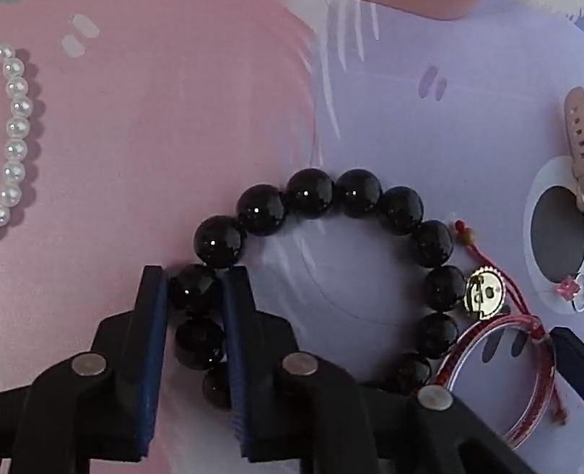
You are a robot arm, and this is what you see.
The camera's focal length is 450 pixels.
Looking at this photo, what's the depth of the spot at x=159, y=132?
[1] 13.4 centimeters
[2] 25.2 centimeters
1
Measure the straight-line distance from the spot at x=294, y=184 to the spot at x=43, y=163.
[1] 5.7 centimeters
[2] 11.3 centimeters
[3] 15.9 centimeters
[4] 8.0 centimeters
4
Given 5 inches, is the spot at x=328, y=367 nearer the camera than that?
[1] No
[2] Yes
2
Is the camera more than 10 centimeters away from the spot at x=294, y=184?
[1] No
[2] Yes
2
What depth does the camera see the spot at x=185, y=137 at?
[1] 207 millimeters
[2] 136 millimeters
2
